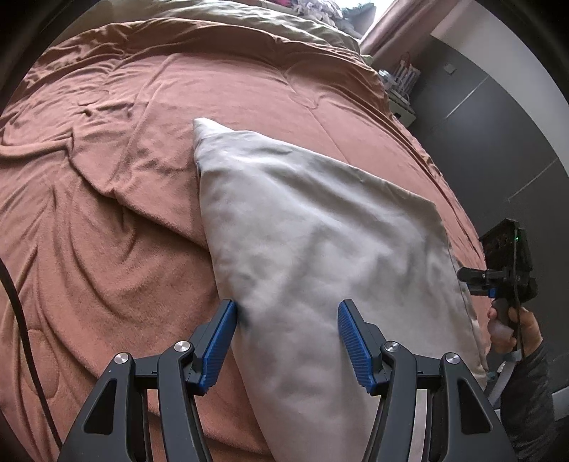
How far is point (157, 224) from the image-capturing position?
5.69 inches

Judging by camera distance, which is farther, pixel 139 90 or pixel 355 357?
pixel 139 90

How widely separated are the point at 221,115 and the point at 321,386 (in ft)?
0.963

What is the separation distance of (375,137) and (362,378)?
484 mm

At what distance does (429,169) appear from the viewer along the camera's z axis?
1.642ft

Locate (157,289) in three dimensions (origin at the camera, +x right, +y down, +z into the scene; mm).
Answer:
(-86, 29, 126)

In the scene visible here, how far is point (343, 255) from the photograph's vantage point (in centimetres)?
14.9

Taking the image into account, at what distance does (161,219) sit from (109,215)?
0.160ft

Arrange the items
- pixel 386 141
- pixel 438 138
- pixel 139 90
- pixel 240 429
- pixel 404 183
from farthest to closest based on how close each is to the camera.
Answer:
pixel 438 138, pixel 386 141, pixel 404 183, pixel 139 90, pixel 240 429

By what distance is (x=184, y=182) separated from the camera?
0.168 m

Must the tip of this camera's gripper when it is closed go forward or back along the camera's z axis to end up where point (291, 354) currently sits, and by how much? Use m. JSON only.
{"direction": "back", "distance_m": 0.027}

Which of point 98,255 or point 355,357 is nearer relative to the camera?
point 355,357

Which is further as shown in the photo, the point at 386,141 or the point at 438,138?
the point at 438,138

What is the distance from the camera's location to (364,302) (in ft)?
0.458

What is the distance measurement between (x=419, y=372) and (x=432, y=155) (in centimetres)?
163.3

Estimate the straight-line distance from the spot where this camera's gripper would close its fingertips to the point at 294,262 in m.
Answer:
0.026

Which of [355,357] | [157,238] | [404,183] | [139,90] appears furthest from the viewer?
[404,183]

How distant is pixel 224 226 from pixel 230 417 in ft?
0.415

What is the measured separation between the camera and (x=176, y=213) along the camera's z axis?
15.1cm

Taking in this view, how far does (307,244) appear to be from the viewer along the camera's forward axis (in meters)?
0.137

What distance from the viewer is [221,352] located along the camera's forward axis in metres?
0.085

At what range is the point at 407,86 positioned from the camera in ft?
3.561

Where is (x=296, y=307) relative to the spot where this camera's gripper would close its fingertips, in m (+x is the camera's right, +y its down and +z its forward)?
(0.006, -0.002, -0.015)

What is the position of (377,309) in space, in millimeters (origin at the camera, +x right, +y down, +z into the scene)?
(66, 45, 143)

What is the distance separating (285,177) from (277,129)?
15.3cm

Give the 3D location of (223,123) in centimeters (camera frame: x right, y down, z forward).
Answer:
(-7.4, -14.8, 22.7)

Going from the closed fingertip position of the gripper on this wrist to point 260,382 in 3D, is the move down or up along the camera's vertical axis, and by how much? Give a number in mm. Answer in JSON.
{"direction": "down", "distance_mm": 37}
